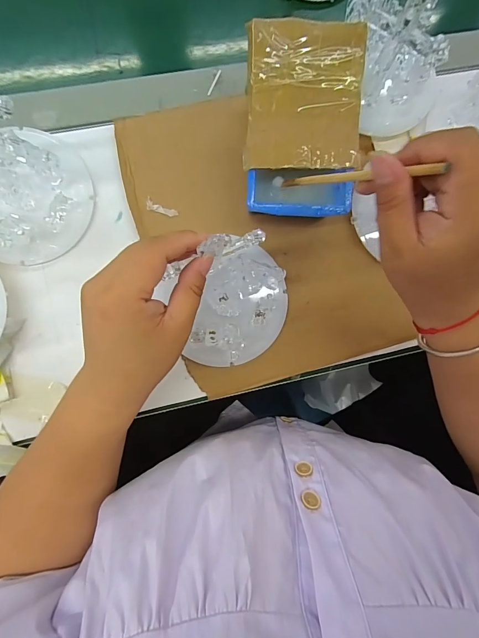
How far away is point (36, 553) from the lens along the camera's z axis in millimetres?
237

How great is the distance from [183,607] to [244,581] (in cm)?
3.3

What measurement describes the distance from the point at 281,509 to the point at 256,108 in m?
0.313

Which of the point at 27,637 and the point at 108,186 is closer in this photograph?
the point at 27,637

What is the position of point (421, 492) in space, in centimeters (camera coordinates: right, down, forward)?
(12.4, 11.8, 22.6)

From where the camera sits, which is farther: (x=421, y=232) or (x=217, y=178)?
(x=217, y=178)

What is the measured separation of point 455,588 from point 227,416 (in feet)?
1.077

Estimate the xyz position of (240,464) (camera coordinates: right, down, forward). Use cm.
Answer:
(0.1, 10.9, 24.9)

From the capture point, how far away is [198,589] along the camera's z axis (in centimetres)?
17.7

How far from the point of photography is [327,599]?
178mm

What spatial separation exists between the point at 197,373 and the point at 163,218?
0.530ft

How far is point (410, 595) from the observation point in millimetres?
177

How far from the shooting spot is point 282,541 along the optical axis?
0.206 m

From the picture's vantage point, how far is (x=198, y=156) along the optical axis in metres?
0.347

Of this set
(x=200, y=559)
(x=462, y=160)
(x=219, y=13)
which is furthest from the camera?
(x=219, y=13)

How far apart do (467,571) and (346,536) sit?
64 millimetres

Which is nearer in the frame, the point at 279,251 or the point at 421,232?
the point at 421,232

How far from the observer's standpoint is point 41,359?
0.333m

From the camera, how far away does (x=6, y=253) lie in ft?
1.032

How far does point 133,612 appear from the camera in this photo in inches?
6.57

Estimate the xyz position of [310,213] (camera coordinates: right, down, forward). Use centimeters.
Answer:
(6.4, -9.6, 30.3)

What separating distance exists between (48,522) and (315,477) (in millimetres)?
198

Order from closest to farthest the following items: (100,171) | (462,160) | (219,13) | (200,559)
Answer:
(462,160) → (200,559) → (100,171) → (219,13)
